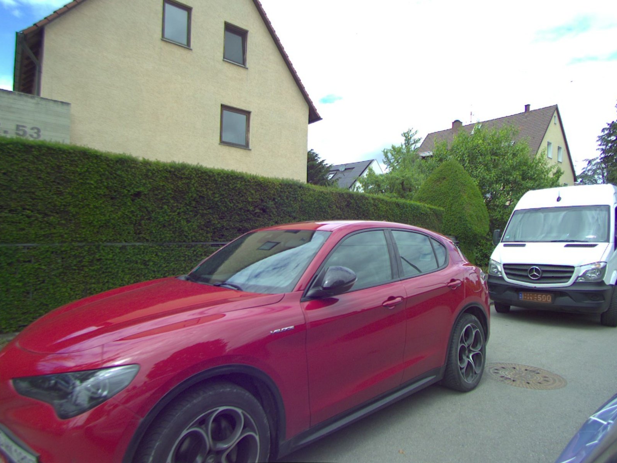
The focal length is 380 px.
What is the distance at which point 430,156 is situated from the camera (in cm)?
1687

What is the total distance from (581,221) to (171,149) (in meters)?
11.1

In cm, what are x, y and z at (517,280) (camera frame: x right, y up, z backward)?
(375, -84, -705)

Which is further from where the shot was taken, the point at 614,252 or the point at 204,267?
the point at 614,252

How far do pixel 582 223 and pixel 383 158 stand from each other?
4397 centimetres

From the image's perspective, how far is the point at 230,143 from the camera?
1326 centimetres

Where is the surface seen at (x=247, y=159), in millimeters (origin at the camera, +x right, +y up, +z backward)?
(-2228, 2493, -13762)

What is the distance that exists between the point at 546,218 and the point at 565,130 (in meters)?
30.1

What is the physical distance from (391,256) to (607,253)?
209 inches

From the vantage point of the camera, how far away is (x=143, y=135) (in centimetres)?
1145

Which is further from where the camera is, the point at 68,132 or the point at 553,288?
the point at 68,132

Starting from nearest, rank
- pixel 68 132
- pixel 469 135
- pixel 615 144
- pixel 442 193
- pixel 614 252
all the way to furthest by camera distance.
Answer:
1. pixel 614 252
2. pixel 68 132
3. pixel 442 193
4. pixel 469 135
5. pixel 615 144

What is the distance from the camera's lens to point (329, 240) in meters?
2.86

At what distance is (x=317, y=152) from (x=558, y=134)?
1969 centimetres

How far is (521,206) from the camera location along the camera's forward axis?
8466mm

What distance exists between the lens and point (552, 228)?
859cm

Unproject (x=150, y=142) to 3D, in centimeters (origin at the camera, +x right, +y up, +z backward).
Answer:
(-488, 264, -1161)

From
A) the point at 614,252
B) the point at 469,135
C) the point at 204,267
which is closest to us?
the point at 204,267

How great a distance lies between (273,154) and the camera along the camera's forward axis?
47.5 feet

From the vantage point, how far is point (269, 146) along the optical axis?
14356 millimetres

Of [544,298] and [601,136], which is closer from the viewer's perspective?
[544,298]

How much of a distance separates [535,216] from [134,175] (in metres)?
8.48

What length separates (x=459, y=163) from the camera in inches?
625
